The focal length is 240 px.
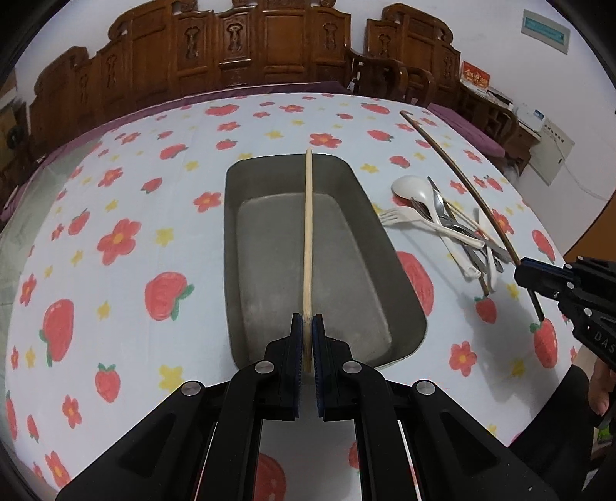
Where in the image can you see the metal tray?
(370, 216)

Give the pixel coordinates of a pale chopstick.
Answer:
[308,239]

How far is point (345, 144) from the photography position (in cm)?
35.8

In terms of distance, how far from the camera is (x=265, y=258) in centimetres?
21.6

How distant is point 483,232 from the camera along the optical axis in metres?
0.264

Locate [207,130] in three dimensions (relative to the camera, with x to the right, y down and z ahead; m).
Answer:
(-0.190, -0.248, 0.369)

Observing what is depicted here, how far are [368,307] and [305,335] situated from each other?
93 millimetres

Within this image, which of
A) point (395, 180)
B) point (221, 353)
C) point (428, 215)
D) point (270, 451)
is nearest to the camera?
point (270, 451)

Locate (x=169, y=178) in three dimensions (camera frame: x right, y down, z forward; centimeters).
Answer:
(-19.7, -11.9, 28.1)

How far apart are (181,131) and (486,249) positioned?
0.558m

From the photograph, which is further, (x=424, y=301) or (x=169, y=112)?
(x=169, y=112)

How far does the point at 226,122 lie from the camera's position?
1.279 feet

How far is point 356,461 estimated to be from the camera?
12.5 centimetres

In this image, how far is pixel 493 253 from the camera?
250 millimetres

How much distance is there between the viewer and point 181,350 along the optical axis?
0.532 feet

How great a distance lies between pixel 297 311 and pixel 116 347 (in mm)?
172

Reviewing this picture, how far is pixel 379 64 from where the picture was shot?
660 mm

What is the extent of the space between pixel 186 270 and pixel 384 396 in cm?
20.0

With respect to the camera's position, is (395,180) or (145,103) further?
(145,103)
